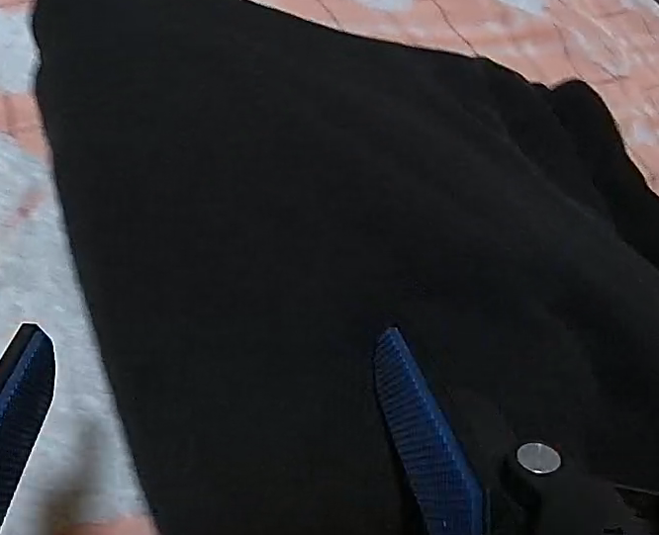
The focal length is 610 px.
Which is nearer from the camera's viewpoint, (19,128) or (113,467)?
(113,467)

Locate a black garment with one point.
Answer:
(361, 251)

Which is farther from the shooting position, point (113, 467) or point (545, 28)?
point (545, 28)

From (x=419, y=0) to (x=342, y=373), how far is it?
0.255 meters

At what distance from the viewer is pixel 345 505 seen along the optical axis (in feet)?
0.420

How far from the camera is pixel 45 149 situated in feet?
0.616

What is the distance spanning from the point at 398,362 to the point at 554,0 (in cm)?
38.8

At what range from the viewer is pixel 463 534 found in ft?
0.251

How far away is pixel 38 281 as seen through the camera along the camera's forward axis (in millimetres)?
164

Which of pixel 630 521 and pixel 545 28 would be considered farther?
pixel 545 28

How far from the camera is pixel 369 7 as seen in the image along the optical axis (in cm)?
30.1

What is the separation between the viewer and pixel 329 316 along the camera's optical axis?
15.7 centimetres

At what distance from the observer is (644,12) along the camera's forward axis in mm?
466

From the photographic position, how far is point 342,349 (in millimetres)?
153

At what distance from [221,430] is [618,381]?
0.118m

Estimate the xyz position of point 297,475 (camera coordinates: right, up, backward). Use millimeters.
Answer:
(-6, -47, -132)

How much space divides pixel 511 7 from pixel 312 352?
307 millimetres

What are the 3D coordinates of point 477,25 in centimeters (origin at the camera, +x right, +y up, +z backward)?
(9.2, 13.8, -33.2)
